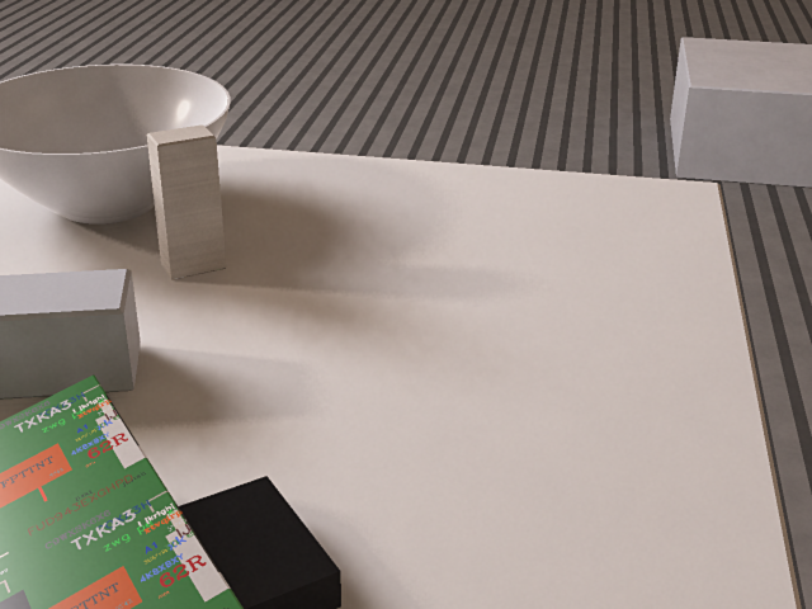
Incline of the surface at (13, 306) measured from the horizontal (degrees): 0
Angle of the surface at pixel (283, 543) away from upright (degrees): 90
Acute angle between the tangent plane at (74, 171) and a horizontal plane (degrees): 64
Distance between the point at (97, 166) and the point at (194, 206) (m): 0.045
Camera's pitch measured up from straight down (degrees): 61
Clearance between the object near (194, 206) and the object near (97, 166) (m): 0.013
